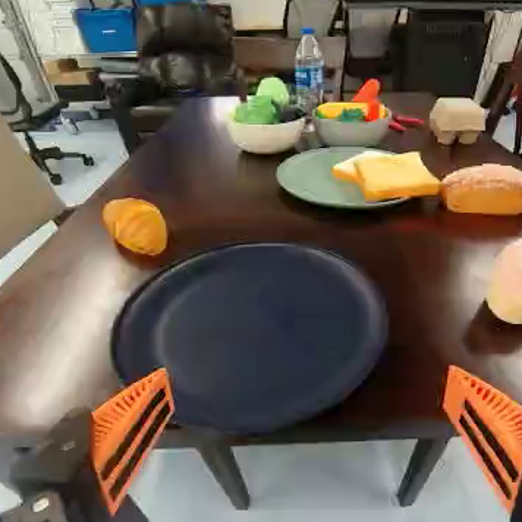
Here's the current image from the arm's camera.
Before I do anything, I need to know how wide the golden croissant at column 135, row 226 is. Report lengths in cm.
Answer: ~7.4 centimetres
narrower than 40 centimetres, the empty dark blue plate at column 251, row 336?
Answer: yep
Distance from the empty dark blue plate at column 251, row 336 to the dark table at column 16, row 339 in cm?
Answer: ~22.4 centimetres
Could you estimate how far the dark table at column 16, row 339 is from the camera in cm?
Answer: ~32.9 centimetres
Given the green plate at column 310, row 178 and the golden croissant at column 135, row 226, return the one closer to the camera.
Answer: the golden croissant
